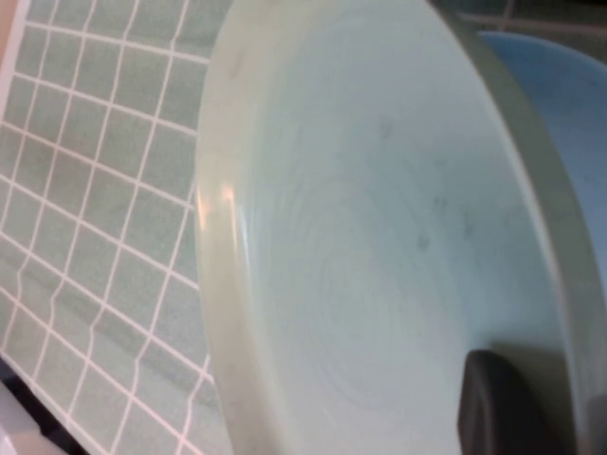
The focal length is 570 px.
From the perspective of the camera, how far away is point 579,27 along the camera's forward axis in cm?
20.6

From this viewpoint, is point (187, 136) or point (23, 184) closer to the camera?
point (187, 136)

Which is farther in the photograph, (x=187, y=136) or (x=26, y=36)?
(x=26, y=36)

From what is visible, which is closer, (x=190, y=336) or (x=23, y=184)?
(x=190, y=336)

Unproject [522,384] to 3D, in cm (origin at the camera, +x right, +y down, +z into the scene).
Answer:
(3.9, 2.6, 9.9)

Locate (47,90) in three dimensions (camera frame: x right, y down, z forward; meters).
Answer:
(-0.176, -0.102, 0.409)

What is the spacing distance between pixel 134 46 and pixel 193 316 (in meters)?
0.173

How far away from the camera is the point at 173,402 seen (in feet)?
1.038

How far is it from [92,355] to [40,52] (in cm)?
22.4

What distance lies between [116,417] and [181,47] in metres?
0.221

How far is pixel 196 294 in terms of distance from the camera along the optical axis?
0.312 metres

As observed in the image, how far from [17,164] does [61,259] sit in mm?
91

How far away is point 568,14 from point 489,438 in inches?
7.07

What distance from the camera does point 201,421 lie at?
0.993 feet

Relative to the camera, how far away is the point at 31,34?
428 mm

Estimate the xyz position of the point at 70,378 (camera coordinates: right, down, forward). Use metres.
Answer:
(-0.145, 0.093, 0.372)

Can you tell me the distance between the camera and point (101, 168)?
0.368 metres

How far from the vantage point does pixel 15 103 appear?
1.422ft

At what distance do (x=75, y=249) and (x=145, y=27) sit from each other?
0.488 ft

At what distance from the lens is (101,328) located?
35.8 centimetres

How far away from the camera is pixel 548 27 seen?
213 millimetres
